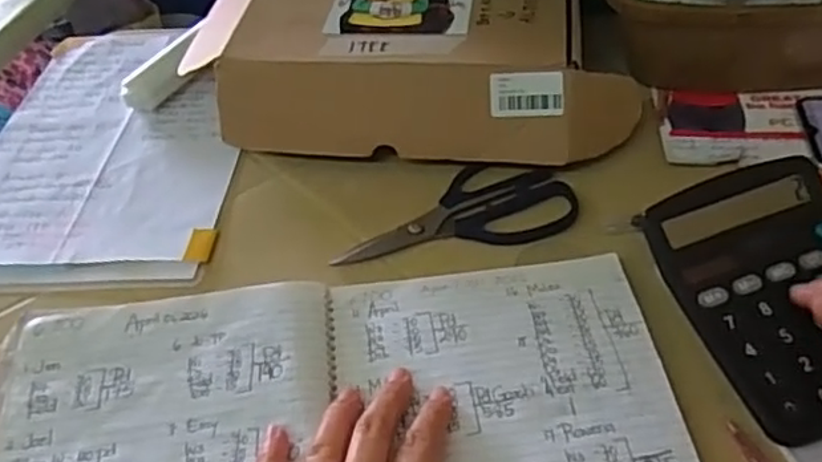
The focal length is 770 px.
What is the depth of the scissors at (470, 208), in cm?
52.6
